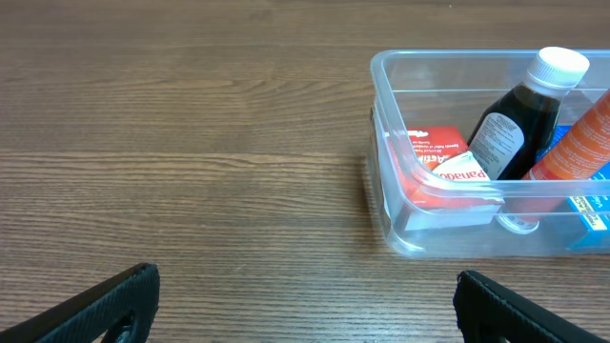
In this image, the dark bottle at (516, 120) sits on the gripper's right.
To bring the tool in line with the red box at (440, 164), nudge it right.
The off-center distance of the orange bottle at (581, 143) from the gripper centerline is 16.8 cm to the right.
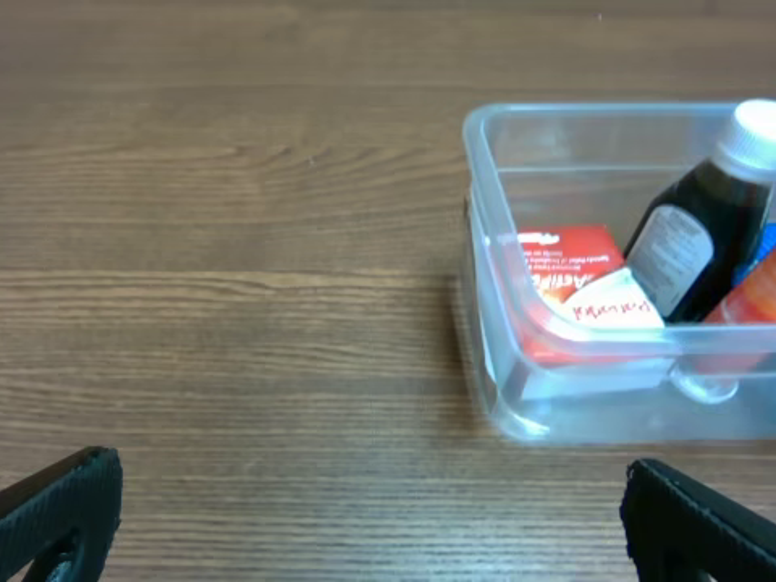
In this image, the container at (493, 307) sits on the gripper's right.
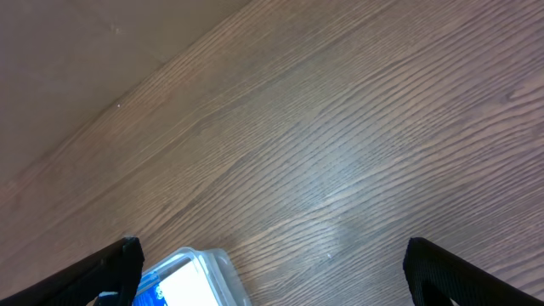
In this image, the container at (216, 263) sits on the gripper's left.
